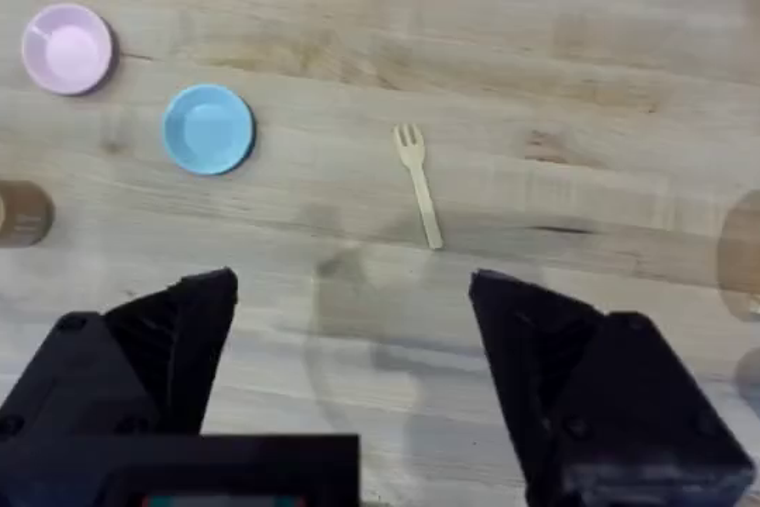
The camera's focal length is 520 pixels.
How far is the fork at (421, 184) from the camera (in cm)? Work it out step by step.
True size ≈ 11.5 cm
Endpoints: (404, 124), (440, 249)
Size in pixels = sqrt((440 - 404)^2 + (249 - 124)^2) = 130 px
Depth = focal length * true size / size in pixels = 520 * 11.5 / 130 = 46.0 cm
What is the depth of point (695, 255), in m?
0.461
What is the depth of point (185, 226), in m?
0.461
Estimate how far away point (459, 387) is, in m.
0.463
